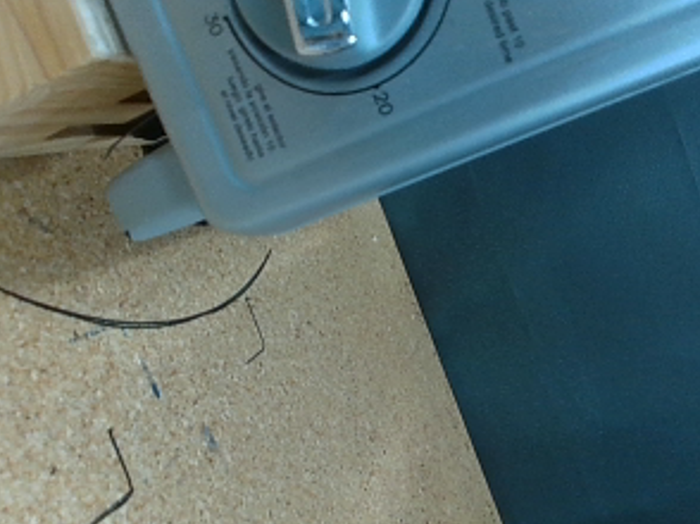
Is it the spot at (29,346) or the spot at (448,468) that's farther from the camera?
Options: the spot at (448,468) | the spot at (29,346)

the spot at (448,468)

Is it the spot at (491,372) or the spot at (153,179) that's farther from the camera?
Options: the spot at (491,372) | the spot at (153,179)

the spot at (491,372)

Is it the spot at (336,65) or the spot at (151,206) that's farther from the camera?
Options: the spot at (151,206) | the spot at (336,65)

the spot at (151,206)

how far the spot at (163,394) from the spot at (448,468)
Options: 18.4 in | 31.3 in | 10.8 in

10.8 in

What is the distance between the camera and the spot at (163,394)?
Options: 4.2 in | 6.2 in | 13.6 in | 9.2 in

9.2 in

